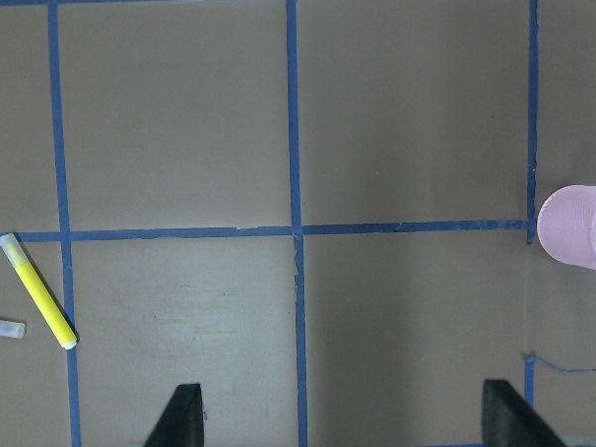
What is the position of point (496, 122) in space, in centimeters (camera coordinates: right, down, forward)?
(20.3, -10.3, 46.2)

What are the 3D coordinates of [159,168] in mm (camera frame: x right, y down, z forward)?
(-142, -56, 469)

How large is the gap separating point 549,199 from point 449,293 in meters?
0.140

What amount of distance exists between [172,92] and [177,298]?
0.212 meters

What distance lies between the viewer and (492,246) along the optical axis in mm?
469

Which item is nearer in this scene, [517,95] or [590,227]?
[590,227]

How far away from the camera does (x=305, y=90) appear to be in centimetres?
46.2

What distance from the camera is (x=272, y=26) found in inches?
18.06

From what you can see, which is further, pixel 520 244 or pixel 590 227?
pixel 520 244

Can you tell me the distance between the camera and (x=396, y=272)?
0.472 m

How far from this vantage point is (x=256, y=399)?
19.00 inches

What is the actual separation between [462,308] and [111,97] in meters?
0.421

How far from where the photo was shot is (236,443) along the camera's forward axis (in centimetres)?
48.6

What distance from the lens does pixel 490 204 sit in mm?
467

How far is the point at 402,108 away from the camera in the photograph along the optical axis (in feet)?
1.517

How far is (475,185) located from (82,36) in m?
0.427

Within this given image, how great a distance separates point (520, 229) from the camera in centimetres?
46.8

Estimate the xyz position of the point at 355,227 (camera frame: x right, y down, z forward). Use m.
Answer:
(0.059, 0.005, 0.470)

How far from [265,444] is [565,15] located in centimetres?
54.2

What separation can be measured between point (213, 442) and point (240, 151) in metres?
0.310
